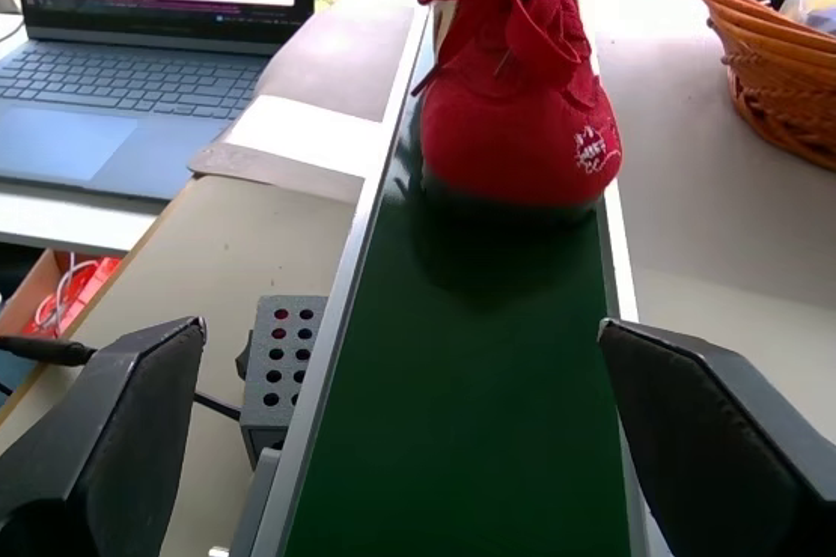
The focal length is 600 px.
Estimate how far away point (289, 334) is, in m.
0.208
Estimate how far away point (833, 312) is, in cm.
28.0
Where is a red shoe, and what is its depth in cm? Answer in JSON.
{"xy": [520, 131], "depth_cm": 19.9}
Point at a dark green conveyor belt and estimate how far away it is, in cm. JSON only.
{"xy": [463, 500], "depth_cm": 13.0}
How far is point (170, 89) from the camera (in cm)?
56.3
